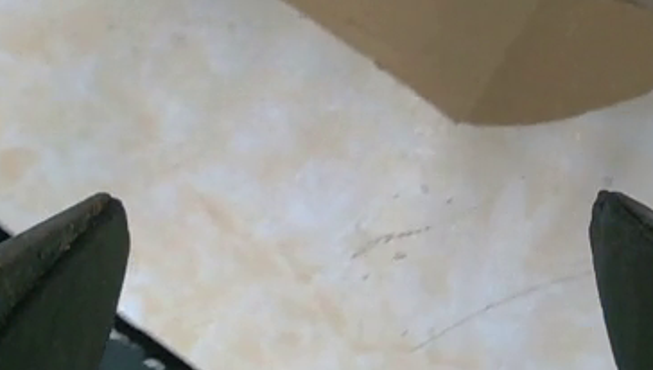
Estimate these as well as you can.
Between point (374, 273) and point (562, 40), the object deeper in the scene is point (374, 273).
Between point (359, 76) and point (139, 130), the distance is 9.6 cm.
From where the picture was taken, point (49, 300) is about 11.7 cm away.
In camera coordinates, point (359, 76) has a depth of 27.0 cm.
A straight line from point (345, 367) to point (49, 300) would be 19.8 cm long.
